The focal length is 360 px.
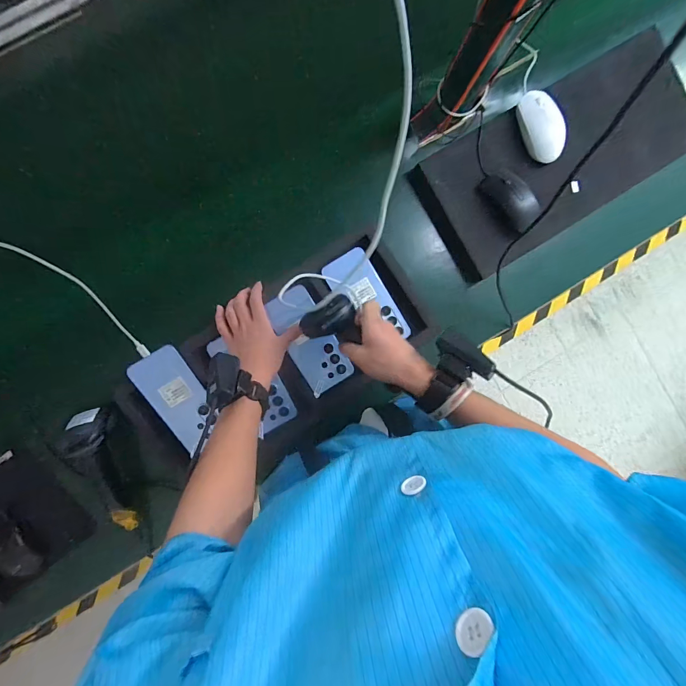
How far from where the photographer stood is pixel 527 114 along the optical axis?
1.831 ft

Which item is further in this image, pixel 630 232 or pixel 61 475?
pixel 630 232

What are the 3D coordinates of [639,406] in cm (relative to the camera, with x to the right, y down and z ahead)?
(114.3, 24.5, 137.6)

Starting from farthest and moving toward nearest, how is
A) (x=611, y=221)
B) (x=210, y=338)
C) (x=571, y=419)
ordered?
(x=571, y=419) → (x=611, y=221) → (x=210, y=338)

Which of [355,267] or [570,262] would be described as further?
[570,262]

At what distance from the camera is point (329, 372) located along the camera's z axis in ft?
1.92

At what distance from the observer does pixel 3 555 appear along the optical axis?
0.54 meters

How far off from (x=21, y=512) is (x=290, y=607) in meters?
0.58

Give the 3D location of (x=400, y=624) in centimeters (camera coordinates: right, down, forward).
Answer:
(3.2, 15.7, 19.9)

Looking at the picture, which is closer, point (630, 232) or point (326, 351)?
point (326, 351)

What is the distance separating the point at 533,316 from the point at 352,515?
1.31m

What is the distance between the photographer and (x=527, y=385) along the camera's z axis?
4.605 feet

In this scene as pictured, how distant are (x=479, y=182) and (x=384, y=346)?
0.34 metres

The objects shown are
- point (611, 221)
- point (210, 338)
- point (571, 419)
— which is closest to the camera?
point (210, 338)

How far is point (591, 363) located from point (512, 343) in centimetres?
32.0

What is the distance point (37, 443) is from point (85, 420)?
0.11 m

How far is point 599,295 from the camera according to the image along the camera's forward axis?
4.470 feet

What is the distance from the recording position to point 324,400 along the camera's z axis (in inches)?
23.05

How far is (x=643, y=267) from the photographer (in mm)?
1350

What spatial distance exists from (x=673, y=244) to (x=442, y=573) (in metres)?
1.72

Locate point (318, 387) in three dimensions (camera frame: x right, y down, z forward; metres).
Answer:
(-0.041, 0.073, 0.584)

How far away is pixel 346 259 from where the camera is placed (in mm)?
575

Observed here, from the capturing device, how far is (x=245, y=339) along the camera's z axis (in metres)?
0.52
